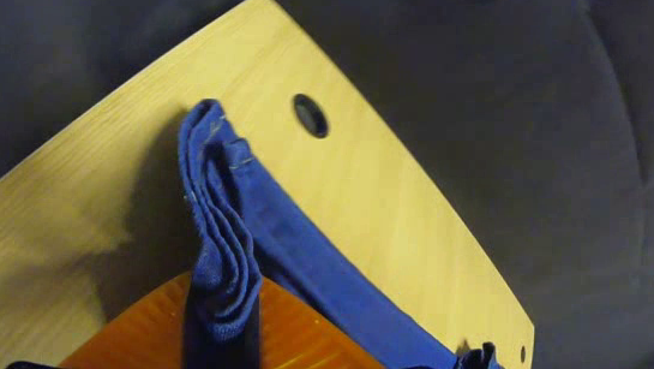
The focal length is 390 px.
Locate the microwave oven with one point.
Not in this picture.
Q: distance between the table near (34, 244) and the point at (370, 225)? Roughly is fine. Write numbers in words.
Three hundred thirty-nine millimetres.
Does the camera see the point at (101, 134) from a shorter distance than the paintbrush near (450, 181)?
Not in view.
